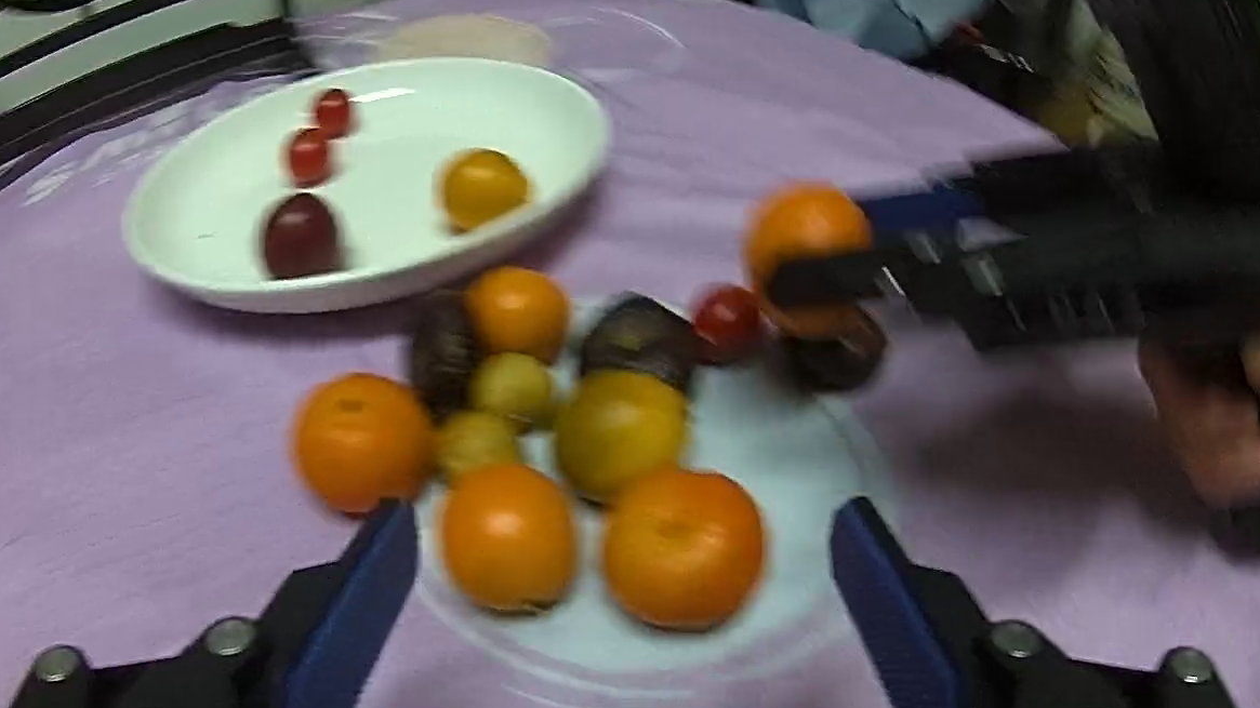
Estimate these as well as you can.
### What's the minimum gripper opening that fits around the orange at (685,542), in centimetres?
4.0 cm

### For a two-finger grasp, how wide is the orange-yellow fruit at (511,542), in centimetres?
3.4 cm

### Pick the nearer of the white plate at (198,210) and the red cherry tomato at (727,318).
The red cherry tomato

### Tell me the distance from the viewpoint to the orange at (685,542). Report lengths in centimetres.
15.2 cm

